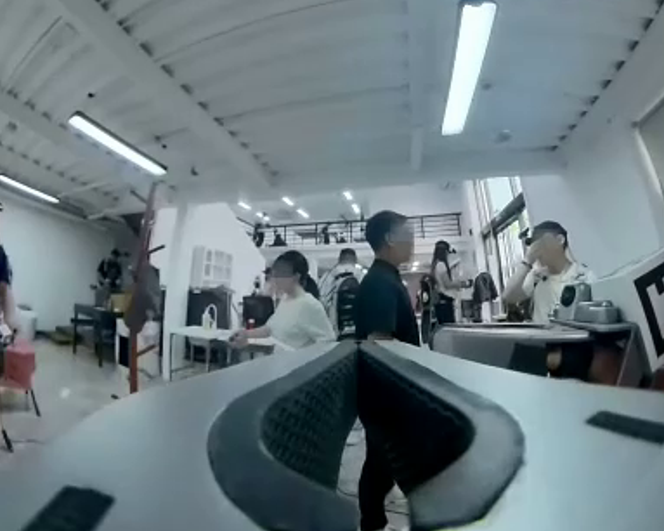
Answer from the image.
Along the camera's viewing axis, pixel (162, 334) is 3.6 m out.
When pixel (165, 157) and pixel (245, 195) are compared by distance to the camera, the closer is pixel (165, 157).
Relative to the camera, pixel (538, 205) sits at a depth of 3.2 m.
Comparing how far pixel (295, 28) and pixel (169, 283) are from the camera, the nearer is pixel (295, 28).
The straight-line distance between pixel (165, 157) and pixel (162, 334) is 2.5 m.
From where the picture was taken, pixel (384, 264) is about 1.3 m away.
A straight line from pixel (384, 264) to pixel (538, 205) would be 3.5 m long.
